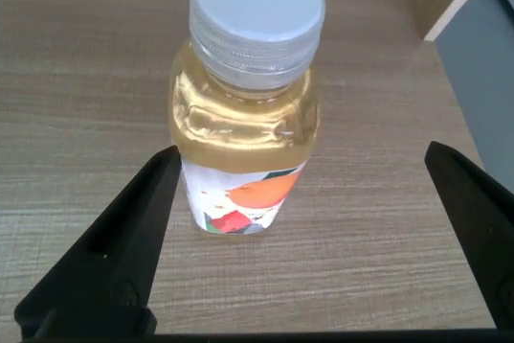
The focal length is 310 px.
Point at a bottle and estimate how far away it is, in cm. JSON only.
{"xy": [245, 124], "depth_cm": 11.0}
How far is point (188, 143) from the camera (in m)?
0.12
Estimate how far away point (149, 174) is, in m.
0.10
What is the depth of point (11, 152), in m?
0.23
